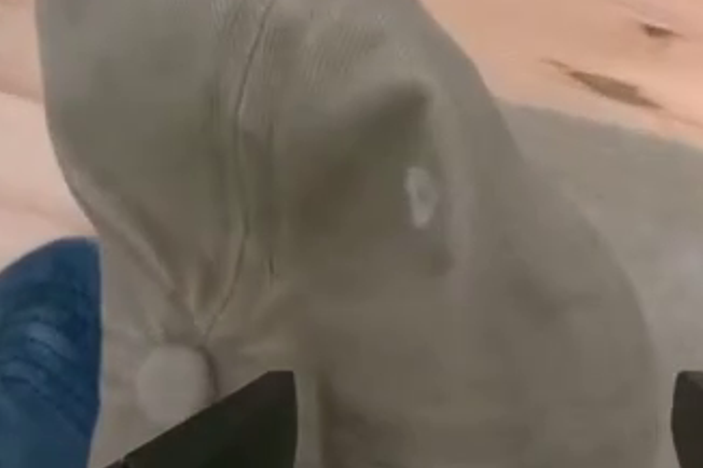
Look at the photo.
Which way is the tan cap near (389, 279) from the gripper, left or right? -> left
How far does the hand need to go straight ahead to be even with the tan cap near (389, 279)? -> approx. 0.4 in
